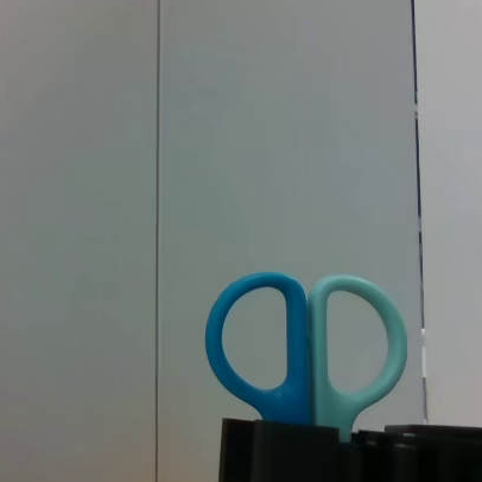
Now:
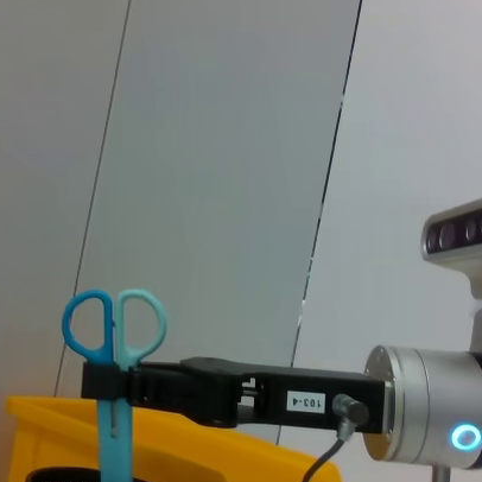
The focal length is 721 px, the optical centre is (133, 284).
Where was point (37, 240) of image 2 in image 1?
[103, 355]
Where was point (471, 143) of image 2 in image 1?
out of view
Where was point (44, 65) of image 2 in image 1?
[76, 173]
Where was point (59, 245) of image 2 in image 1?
[129, 354]
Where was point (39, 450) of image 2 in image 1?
out of view
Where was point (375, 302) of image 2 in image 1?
out of view
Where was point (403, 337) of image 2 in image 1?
out of view
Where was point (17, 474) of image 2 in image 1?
out of view
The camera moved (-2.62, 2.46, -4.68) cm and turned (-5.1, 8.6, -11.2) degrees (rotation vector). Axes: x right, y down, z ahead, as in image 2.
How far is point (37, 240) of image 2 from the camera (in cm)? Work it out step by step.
Same point in image 1: (103, 355)
Lens distortion: small
Without the rotation = (103, 355) rotated by (5.1, -8.6, 11.2) degrees = (-13, 274)
Disparity in x = -13 - 37 = -50 px
Pixels from centre = -13 - 133 = -146 px
Depth = (focal length × move right - pixels from centre × move ahead) / disparity = (721 × (-2.62) - (-146) × (-4.68)) / (-50) = (-1889.02 - 683.28) / (-50) = -2572.3 / (-50) = 51.4 cm
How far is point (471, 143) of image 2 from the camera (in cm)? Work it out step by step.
Same point in image 1: out of view, so can't triangulate
Depth ≈ 78.8 cm
